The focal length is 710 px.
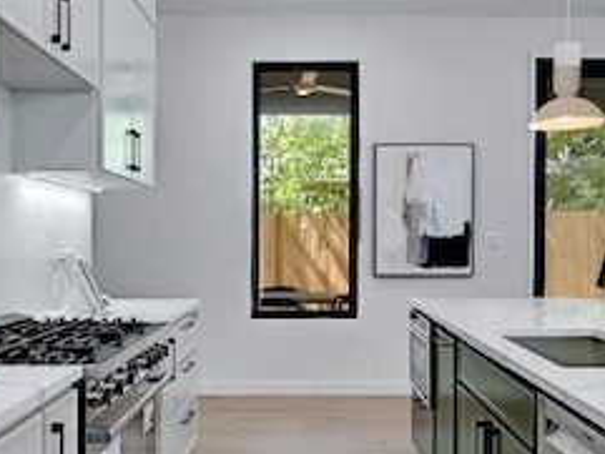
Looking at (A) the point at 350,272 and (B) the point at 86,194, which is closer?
(B) the point at 86,194

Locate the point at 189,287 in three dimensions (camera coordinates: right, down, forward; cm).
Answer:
(-89, 48, 551)

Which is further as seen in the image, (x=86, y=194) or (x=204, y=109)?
(x=204, y=109)

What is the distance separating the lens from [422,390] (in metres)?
3.56

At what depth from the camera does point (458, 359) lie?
2.79 meters

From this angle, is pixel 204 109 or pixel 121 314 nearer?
pixel 121 314

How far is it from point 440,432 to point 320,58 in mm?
3358

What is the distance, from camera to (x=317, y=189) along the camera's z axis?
18.7 ft

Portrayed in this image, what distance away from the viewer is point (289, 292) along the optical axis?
5.68 metres

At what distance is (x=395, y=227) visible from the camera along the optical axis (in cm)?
559

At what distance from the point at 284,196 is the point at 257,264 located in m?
0.59

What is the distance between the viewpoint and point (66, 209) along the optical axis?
346 centimetres

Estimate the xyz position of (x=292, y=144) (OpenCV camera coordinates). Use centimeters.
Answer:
(-9, -65, 570)

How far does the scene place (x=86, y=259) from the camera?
3597 millimetres

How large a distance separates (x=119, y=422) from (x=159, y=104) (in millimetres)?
3750

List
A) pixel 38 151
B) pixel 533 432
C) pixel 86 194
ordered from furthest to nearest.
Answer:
pixel 86 194, pixel 38 151, pixel 533 432

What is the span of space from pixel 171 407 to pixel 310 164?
2.99m

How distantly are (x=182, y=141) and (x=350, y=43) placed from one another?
59.7 inches

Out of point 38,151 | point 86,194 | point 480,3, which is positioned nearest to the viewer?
point 38,151

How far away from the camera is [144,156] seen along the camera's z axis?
358 centimetres

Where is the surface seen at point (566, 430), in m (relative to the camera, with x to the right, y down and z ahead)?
(0.60, 0.47, 1.62)

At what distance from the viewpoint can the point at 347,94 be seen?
5666 mm

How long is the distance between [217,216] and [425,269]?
168cm
